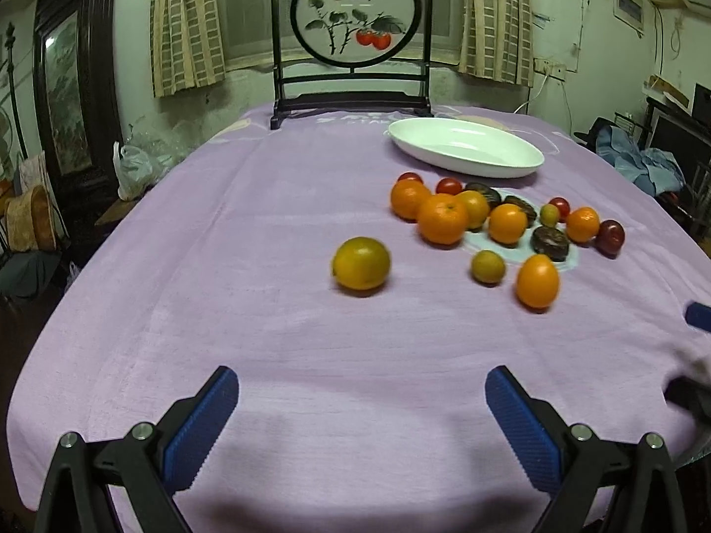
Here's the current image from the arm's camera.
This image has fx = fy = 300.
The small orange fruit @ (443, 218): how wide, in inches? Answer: 1.8
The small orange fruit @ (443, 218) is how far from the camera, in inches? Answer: 9.5
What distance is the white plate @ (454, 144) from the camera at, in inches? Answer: 18.7
